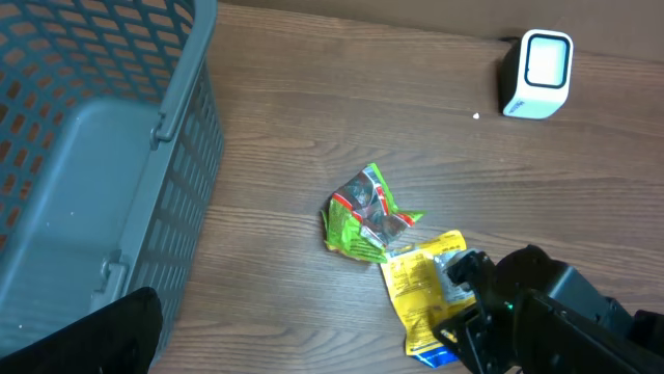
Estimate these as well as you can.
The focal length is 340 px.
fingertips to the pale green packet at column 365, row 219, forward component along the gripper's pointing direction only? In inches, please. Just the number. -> 13.2
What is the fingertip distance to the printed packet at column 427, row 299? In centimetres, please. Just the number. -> 43.0
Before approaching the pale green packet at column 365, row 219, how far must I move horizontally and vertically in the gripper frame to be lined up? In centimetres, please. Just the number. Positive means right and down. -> [4.4, 17.6]
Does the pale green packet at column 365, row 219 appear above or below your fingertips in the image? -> above
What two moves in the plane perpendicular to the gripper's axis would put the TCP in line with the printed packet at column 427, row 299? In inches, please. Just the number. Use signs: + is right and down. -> [5.3, 11.2]
